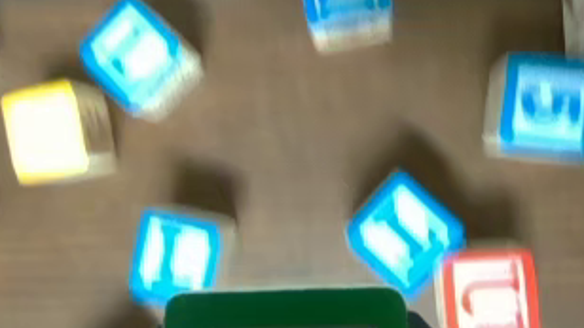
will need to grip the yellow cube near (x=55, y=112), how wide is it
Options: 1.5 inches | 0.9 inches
1.5 inches
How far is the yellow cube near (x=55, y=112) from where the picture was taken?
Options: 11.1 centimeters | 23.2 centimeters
23.2 centimeters
